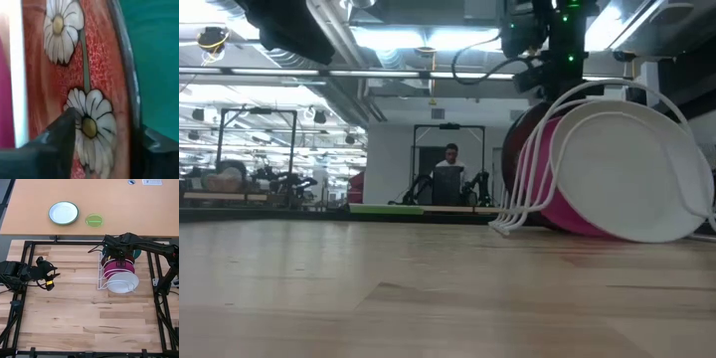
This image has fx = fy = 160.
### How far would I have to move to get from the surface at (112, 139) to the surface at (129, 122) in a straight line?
14 mm

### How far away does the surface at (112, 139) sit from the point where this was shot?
80 mm

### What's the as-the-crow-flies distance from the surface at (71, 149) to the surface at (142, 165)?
36 mm

